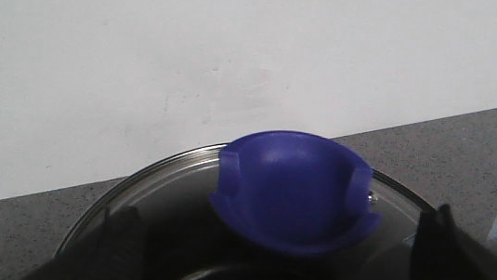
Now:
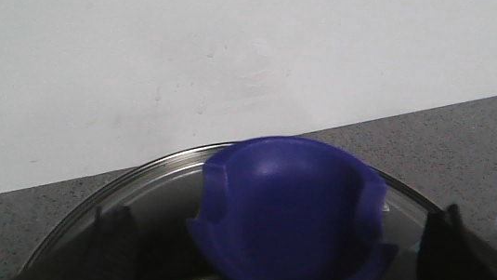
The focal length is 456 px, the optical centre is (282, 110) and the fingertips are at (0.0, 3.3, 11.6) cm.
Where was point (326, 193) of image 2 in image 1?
[322, 176]
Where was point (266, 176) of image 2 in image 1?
[271, 163]
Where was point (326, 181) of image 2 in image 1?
[322, 167]
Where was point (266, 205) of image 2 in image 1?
[272, 186]
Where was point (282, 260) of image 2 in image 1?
[285, 228]
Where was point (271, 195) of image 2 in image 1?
[276, 179]
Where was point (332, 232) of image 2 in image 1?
[327, 207]
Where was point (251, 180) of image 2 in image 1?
[258, 166]
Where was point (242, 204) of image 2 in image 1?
[252, 184]
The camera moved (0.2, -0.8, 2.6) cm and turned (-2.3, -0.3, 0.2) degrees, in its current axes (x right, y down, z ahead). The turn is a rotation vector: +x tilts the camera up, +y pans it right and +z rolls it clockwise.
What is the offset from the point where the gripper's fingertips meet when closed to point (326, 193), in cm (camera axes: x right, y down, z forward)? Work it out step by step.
Same point in image 1: (322, 176)
Lens distortion: small
Without the rotation = (322, 176) rotated by (2.3, 0.3, -0.2) degrees = (324, 157)
Disparity in y = 157 − 193 = -36 px
Pixels from centre = 157 − 110 = 47 px
Depth = (focal length × move down − pixels from centre × move ahead) / disparity = (456 × (-0.8) − 47 × 2.6) / (-36) = (-364.8 − 122.2) / (-36) = -487 / (-36) = 13.5 cm
Right of the camera = (x − centre x) × depth / focal length = (326 − 282) × 13.5 / 456 = 1.3 cm
Down from the camera = (y − centre y) × depth / focal length = (193 − 110) × 13.5 / 456 = 2.5 cm
From the fingertips = (right, down, depth) − fingertips = (1.3, 2.5, 13.5) − (0.0, 3.3, 11.6) = (1.3, -0.8, 1.9) cm
Would the fingertips close on that exact spot? no
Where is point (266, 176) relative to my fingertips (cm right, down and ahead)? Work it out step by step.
Same point in image 1: (271, 163)
Lens distortion: small
Without the rotation = (271, 163) rotated by (2.3, 0.3, -0.2) degrees = (274, 145)
Disparity in y = 145 − 176 = -31 px
Pixels from centre = 145 − 110 = 35 px
Depth = (focal length × move down − pixels from centre × move ahead) / disparity = (456 × (-0.8) − 35 × 2.6) / (-31) = (-364.8 − 91) / (-31) = -455.8 / (-31) = 14.7 cm
Right of the camera = (x − centre x) × depth / focal length = (266 − 282) × 14.7 / 456 = -0.5 cm
Down from the camera = (y − centre y) × depth / focal length = (176 − 110) × 14.7 / 456 = 2.1 cm
From the fingertips = (right, down, depth) − fingertips = (-0.5, 2.1, 14.7) − (0.0, 3.3, 11.6) = (-0.5, -1.2, 3.1) cm
Would the fingertips close on that exact spot? no
